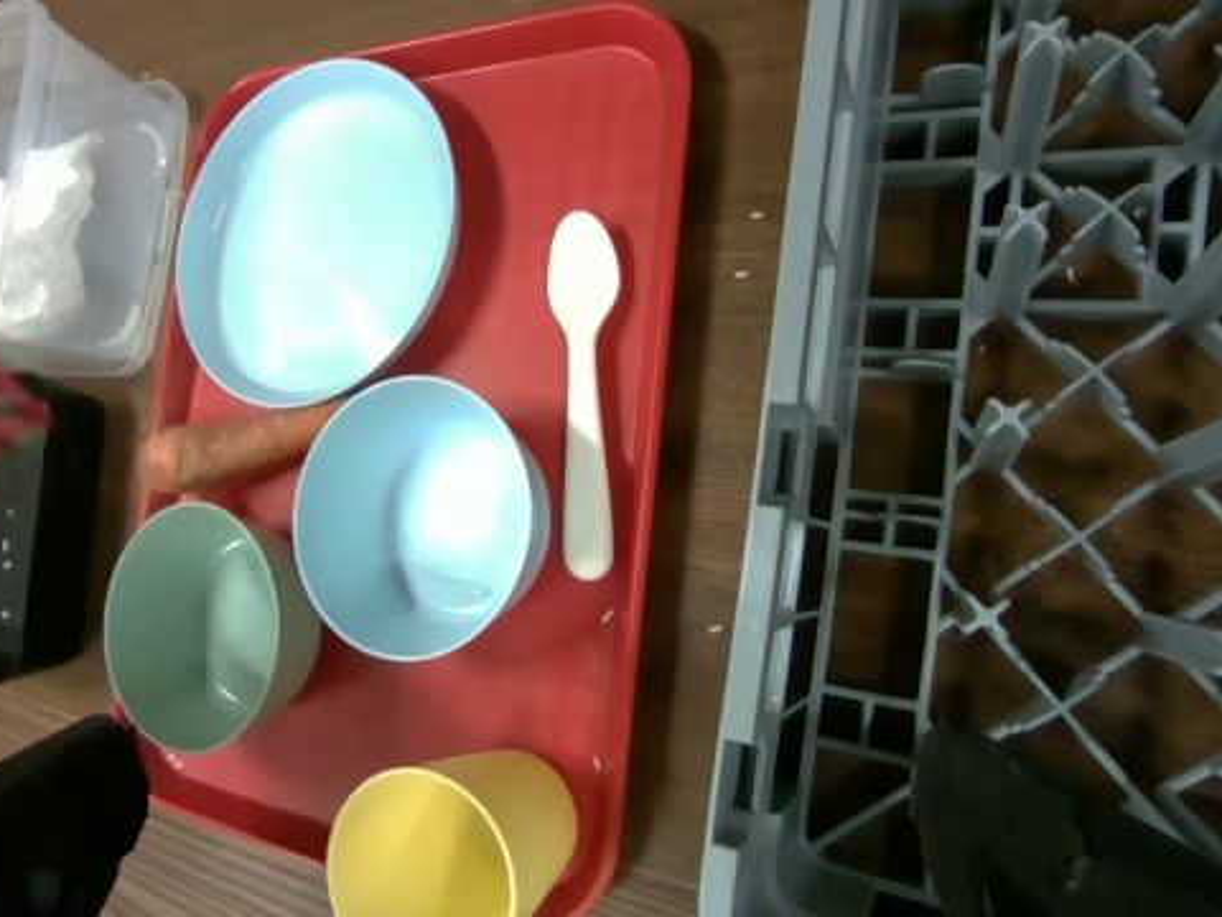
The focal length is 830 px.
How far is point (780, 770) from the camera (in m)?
0.278
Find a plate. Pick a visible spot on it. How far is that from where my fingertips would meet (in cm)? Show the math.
Where the fingertips would meet: at (522, 759), depth ≈ 9.5 cm
Plate: at (319, 225), depth ≈ 44.4 cm
Forward = object depth − fingertip depth = 44.4 − 9.5 = 34.9 cm
Right of the fingertips ≈ -11.0 cm
Down from the fingertips ≈ -15.9 cm
Distance = √(forward² + right² + down²) = √(34.9² + (-11.0)² + (-15.9)²) = 39.9 cm
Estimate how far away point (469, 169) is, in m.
0.408
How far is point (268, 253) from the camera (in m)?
0.458
